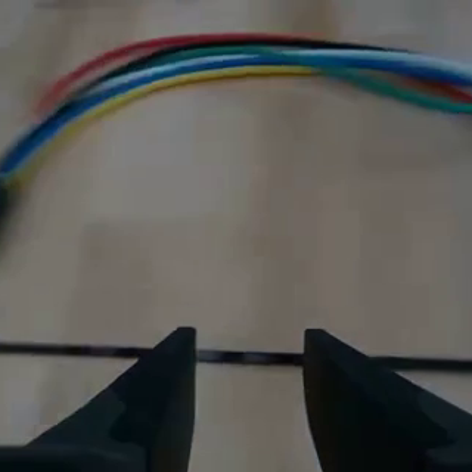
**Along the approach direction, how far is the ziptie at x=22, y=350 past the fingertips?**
Estimated 8.9 cm.

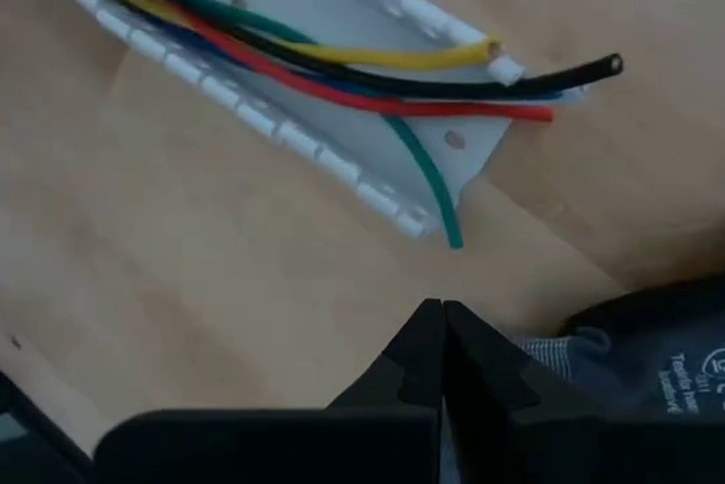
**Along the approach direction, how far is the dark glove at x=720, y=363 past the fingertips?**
Estimated 1.0 cm.

